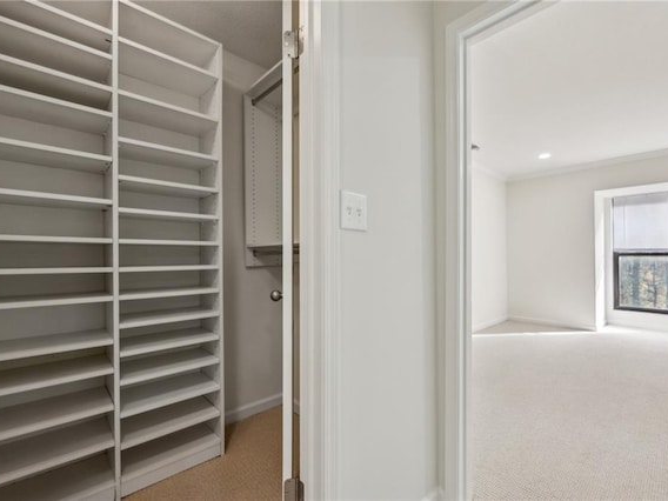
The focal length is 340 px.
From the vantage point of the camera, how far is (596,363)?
132 inches

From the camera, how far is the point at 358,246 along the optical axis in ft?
3.83

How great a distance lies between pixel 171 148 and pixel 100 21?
32.8 inches

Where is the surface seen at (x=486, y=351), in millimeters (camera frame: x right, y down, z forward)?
(1760, 1159, 3871)

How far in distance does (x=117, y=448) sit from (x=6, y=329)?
0.75 m

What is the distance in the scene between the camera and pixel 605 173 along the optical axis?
15.4 feet

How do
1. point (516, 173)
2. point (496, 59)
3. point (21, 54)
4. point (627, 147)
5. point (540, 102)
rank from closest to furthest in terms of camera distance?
point (21, 54)
point (496, 59)
point (540, 102)
point (627, 147)
point (516, 173)

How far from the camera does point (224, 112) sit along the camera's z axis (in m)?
2.28

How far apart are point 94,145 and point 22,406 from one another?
130cm

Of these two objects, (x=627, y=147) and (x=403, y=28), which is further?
(x=627, y=147)

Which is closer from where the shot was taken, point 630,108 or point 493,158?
point 630,108

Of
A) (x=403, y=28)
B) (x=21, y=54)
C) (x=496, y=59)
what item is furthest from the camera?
(x=496, y=59)

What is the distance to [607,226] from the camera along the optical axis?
4850 mm

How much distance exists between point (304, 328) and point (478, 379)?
2.49 metres

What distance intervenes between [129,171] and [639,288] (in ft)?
20.2

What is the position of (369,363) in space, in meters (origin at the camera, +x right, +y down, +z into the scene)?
(0.13, 0.40, 1.19)

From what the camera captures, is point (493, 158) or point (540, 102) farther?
point (493, 158)

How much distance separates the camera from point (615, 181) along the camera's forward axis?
15.1 feet

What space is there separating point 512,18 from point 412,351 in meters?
1.34

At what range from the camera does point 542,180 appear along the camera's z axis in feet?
17.3

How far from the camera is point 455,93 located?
1.38 meters

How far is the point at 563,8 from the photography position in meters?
1.85

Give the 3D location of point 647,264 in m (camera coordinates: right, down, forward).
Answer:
(4.33, 0.19, 4.56)
